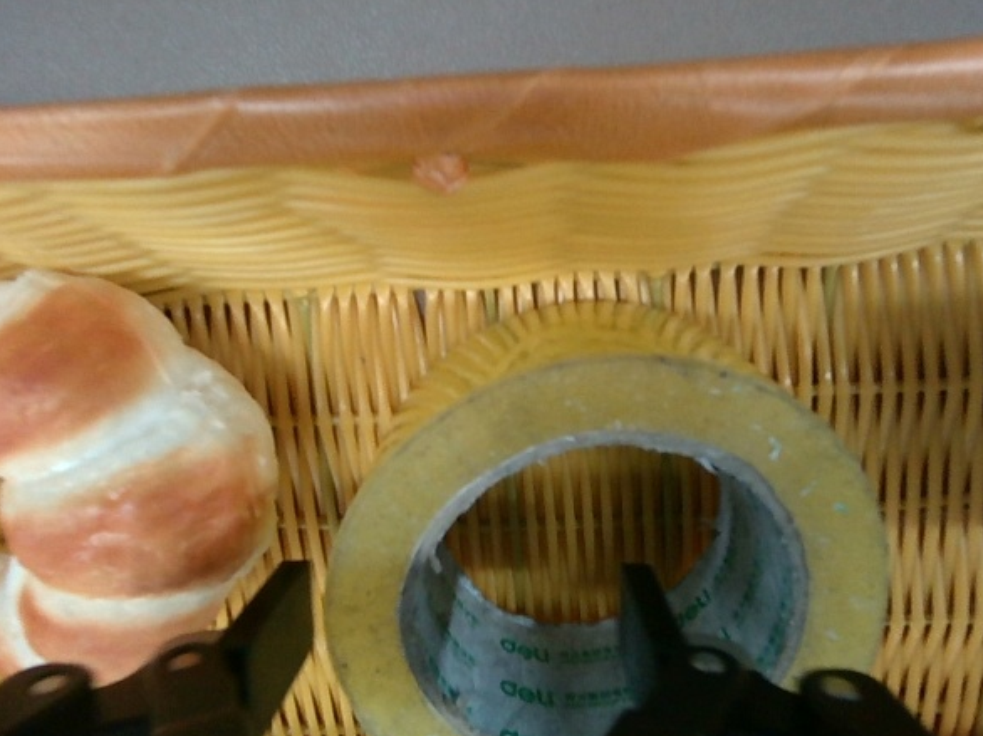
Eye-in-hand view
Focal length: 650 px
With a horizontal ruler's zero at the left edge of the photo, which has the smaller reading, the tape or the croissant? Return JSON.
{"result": "the croissant"}
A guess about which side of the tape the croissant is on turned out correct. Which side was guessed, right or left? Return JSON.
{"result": "left"}
